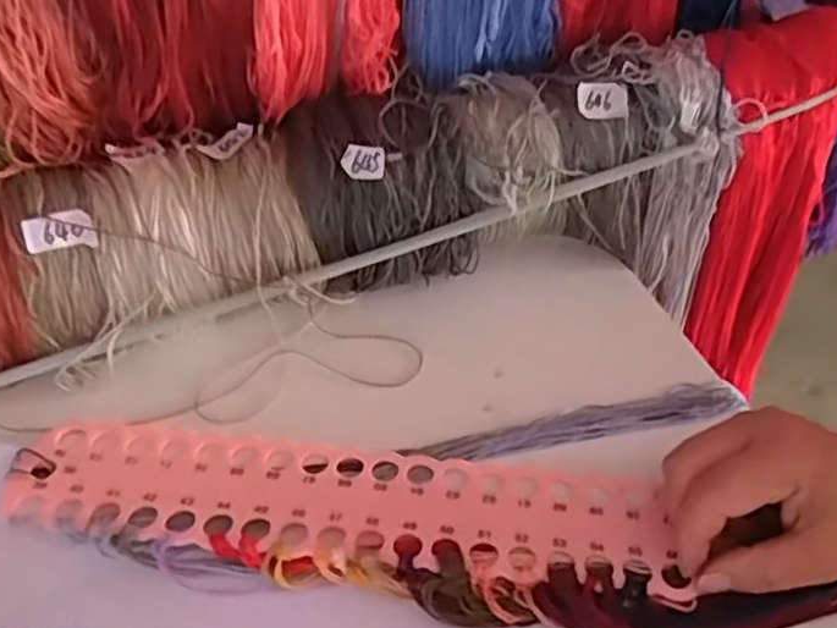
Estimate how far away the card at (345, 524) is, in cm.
34.4
